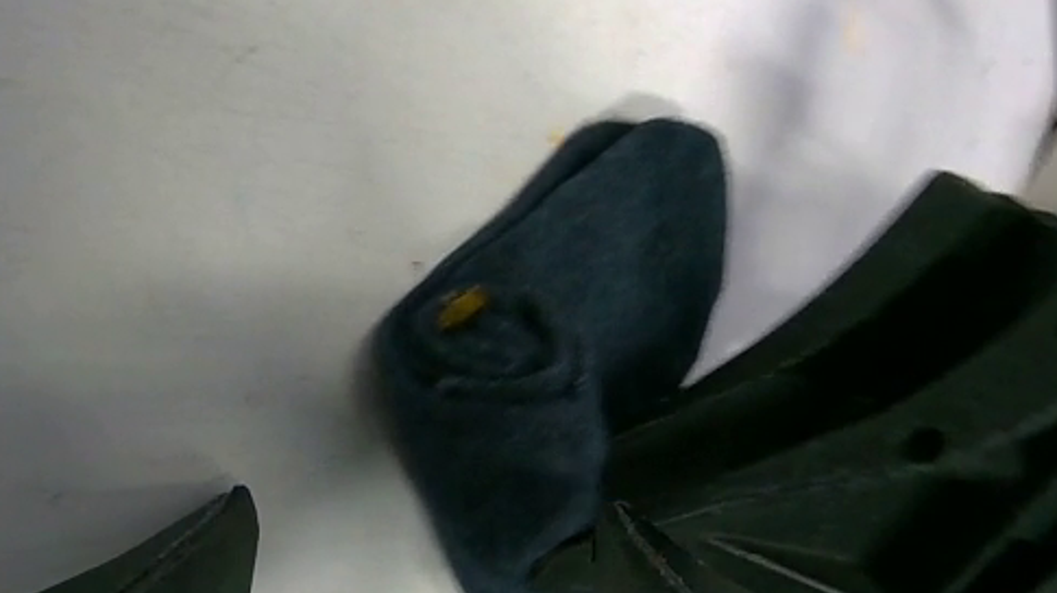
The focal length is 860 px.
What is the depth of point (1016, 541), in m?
0.173
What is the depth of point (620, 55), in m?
0.185
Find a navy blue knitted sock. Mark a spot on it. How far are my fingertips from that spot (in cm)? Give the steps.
Where the fingertips would meet: pixel (422, 517), depth: about 14.9 cm
Navy blue knitted sock: pixel (559, 323), depth: about 17.2 cm
Ahead = object depth - fingertip depth = 17.2 - 14.9 = 2.3 cm
Right of the fingertips: about 2.6 cm
Down from the fingertips: about -3.6 cm
Distance = sqrt(ahead^2 + right^2 + down^2) = sqrt(2.3^2 + 2.6^2 + (-3.6)^2) = 5.0 cm
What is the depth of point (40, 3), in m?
0.103
